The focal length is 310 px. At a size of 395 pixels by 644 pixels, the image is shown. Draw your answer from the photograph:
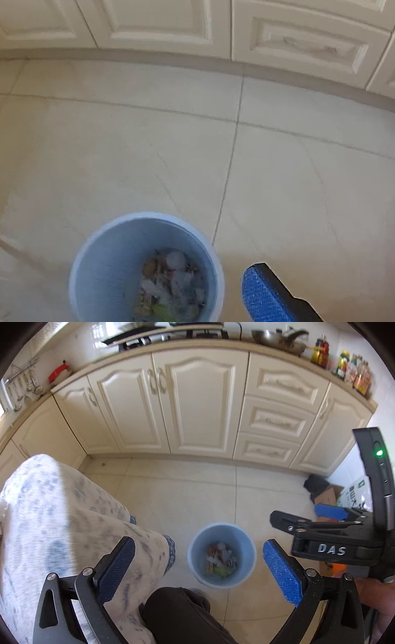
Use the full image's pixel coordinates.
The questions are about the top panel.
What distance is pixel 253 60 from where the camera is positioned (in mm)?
829

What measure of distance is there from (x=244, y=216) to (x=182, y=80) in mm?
428

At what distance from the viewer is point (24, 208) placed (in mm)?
760

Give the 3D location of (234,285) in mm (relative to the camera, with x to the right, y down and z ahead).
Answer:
(97, 280, 688)

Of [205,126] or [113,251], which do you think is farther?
[205,126]

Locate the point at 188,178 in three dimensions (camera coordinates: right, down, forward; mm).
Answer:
(-22, 44, 793)

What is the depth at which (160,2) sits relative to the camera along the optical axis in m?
0.695

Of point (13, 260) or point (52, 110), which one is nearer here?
point (13, 260)

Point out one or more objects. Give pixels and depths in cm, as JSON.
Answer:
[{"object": "trash-filled blue bin", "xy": [87, 299], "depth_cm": 47.2}]

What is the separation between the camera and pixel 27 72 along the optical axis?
0.957 m

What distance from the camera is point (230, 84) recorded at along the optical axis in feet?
2.958

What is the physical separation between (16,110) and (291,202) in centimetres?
87.9

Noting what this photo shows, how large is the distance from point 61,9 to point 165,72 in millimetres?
358

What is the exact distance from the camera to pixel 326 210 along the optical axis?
0.757 m

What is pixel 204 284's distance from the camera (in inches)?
25.16

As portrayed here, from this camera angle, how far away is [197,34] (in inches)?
30.69

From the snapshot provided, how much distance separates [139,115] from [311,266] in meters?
0.608

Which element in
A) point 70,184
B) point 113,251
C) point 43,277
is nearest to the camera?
point 113,251
